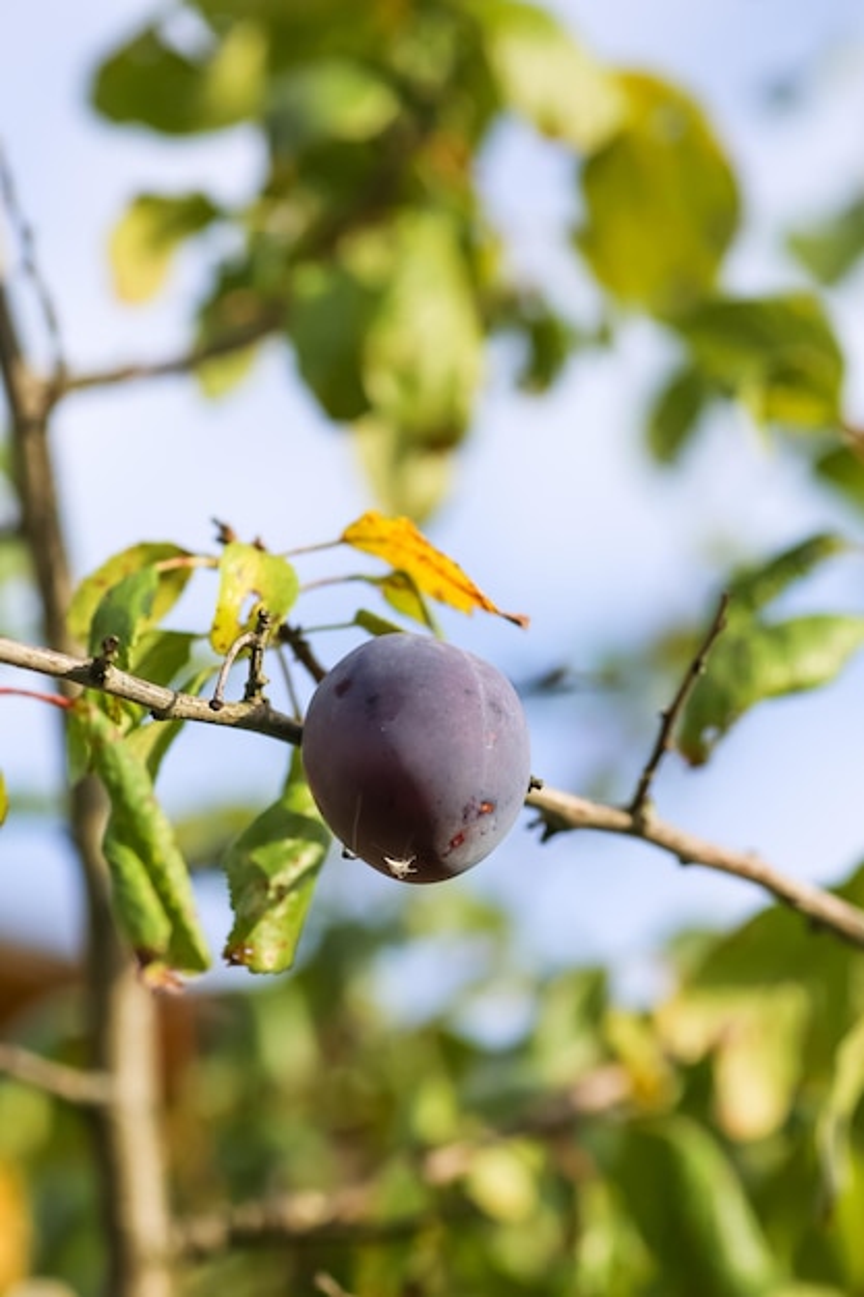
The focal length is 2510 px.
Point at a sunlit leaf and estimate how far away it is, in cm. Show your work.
Position in the image: (144, 856)
Edges: (92, 707), (179, 970)
Span in the image = √((179 - 92)² + (970 - 707)²) = 277 px
True span ≈ 4.5 cm
Depth = focal length · true span / span in the image = 2510 · 4.5 / 277 = 40.8 cm
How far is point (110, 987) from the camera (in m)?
0.64
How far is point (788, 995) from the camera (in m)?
0.62
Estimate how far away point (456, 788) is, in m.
0.40
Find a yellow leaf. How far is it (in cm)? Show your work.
Position in the image: (421, 562)
Edges: (357, 521), (527, 624)
Span in the image = √((527 - 357)² + (624 - 521)²) = 199 px
True span ≈ 3.6 cm
Depth = focal length · true span / span in the image = 2510 · 3.6 / 199 = 45.4 cm
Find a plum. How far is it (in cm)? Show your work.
Position in the image: (417, 755)
Edges: (382, 637), (450, 877)
Span in the image = √((450 - 382)² + (877 - 637)²) = 249 px
True span ≈ 4.0 cm
Depth = focal length · true span / span in the image = 2510 · 4.0 / 249 = 40.3 cm
